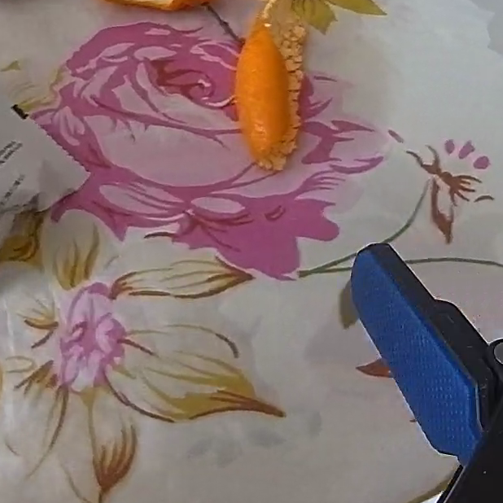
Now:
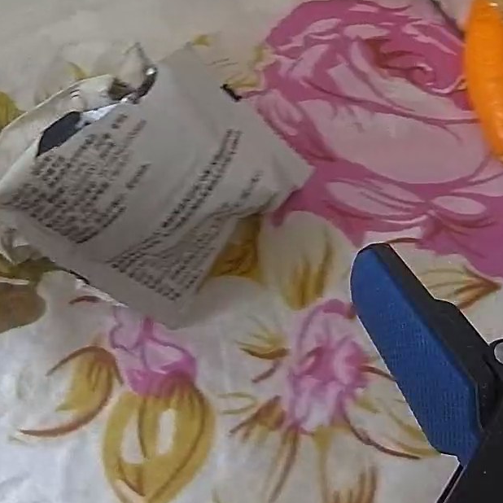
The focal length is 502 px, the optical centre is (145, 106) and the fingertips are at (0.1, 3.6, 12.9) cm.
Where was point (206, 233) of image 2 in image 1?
out of view
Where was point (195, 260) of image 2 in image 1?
out of view
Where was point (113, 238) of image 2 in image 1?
out of view
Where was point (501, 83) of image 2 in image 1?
[257, 97]
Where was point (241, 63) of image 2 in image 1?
[41, 85]
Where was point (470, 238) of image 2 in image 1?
[226, 233]
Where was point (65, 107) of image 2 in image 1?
out of view
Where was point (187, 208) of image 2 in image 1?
out of view
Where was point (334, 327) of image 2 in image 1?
[97, 305]
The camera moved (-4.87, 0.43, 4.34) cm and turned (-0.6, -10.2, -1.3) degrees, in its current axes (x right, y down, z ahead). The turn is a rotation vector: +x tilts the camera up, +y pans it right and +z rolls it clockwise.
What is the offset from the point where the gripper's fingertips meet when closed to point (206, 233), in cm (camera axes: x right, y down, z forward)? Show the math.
Same point in image 1: out of view, so can't triangulate
Depth by eye ≈ 15.2 cm
Right of the camera = (x - centre x) × depth / focal length = (206 - 145) × 15.2 / 502 = 1.8 cm
Down from the camera = (y - centre y) × depth / focal length = (233 - 106) × 15.2 / 502 = 3.8 cm
From the fingertips = (right, down, depth) - fingertips = (1.8, 3.8, 15.2) - (0.1, 3.6, 12.9) = (1.7, 0.2, 2.3) cm
Between the fingers? no
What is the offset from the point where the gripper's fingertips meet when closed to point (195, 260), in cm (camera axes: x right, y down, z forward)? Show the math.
Same point in image 1: out of view, so can't triangulate
Depth by eye ≈ 15.5 cm
Right of the camera ≈ 1.6 cm
Down from the camera ≈ 4.9 cm
From the fingertips = (right, down, depth) - fingertips = (1.6, 4.9, 15.5) - (0.1, 3.6, 12.9) = (1.5, 1.3, 2.6) cm
Between the fingers? no
